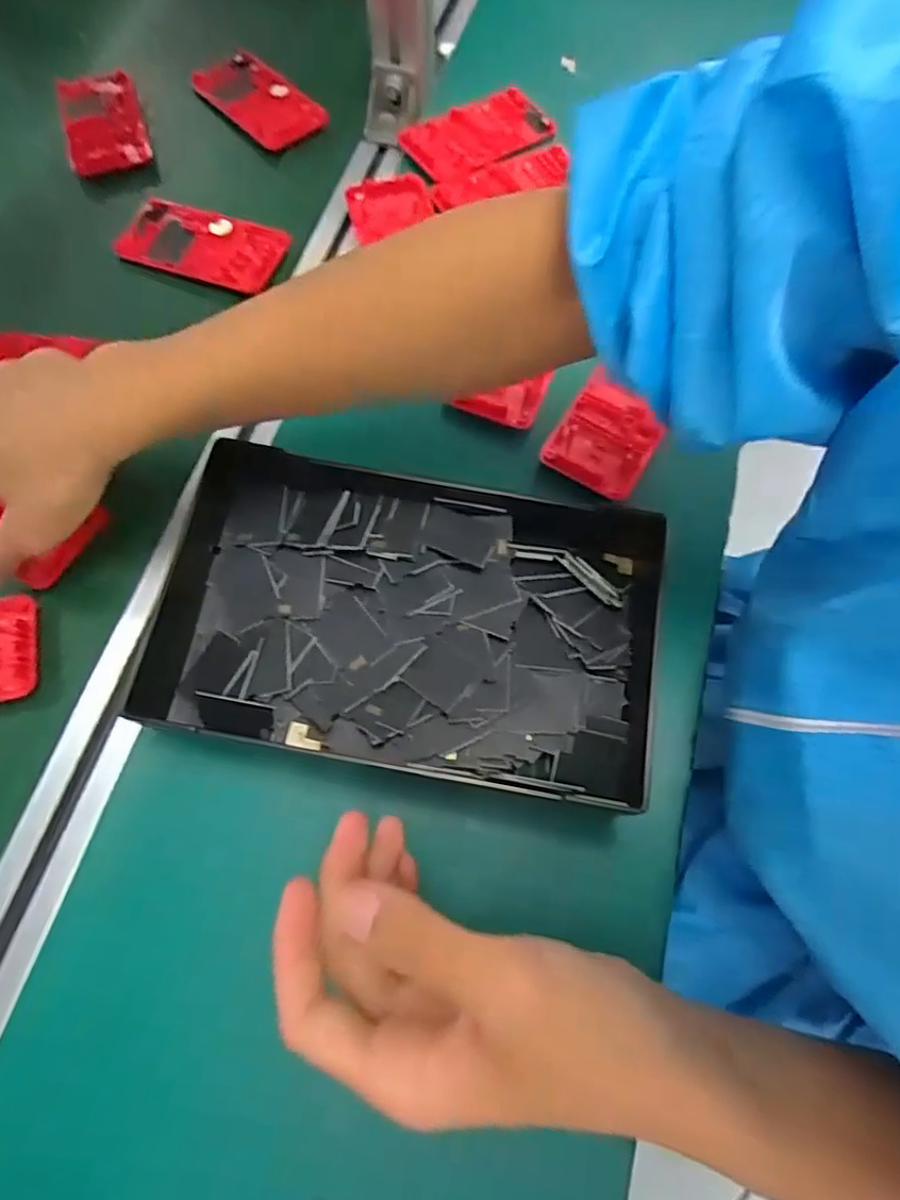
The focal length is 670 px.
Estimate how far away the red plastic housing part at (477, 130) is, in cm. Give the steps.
Endpoints: (409, 158), (541, 109)
True size: about 11.2 cm
Size in the image = sqrt((541 - 409)^2 + (158 - 109)^2) = 141 px
Depth = focal length * true size / size in the image = 670 * 11.2 / 141 = 53.2 cm
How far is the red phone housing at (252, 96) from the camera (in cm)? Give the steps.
Endpoints: (212, 64), (308, 138)
True size: about 10.0 cm
Size in the image = sqrt((308 - 212)^2 + (138 - 64)^2) = 121 px
Depth = focal length * true size / size in the image = 670 * 10.0 / 121 = 55.4 cm
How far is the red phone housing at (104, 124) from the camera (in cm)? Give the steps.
Endpoints: (95, 75), (115, 174)
True size: about 8.2 cm
Size in the image = sqrt((115 - 95)^2 + (174 - 75)^2) = 101 px
Depth = focal length * true size / size in the image = 670 * 8.2 / 101 = 54.4 cm
